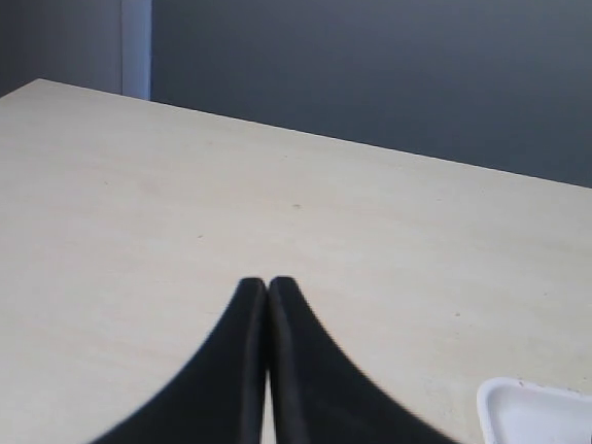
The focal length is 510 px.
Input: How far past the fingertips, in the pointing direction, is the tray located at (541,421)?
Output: Around 15.9 centimetres to go.
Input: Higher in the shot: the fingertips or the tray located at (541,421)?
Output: The fingertips are higher in the shot.
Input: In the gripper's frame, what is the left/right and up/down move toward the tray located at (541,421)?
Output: The gripper should go 18.3 centimetres right and 19.4 centimetres down.
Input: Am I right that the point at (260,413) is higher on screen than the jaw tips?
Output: No.
